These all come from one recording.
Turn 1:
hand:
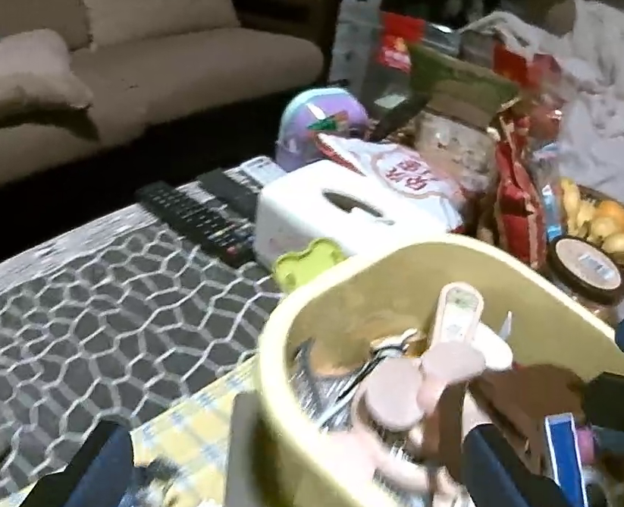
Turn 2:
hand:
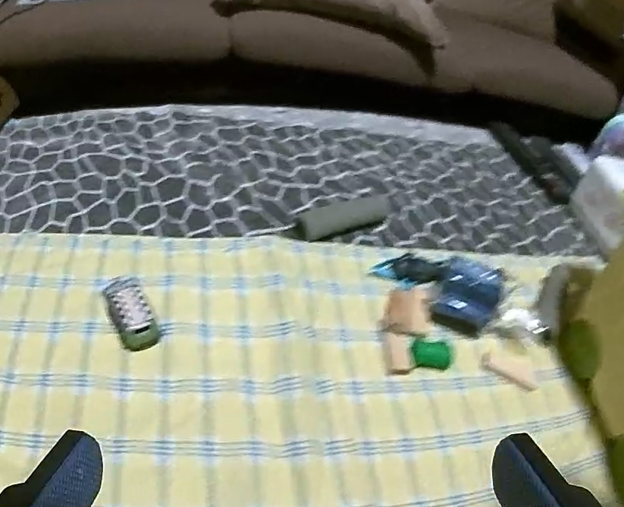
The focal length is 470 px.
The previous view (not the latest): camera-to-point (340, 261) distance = 317 mm.
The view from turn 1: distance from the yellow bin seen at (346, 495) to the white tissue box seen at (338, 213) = 297 mm.
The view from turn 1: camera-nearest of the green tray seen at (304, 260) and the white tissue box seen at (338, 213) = The green tray.
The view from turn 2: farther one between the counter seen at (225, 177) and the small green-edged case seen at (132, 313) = The counter.
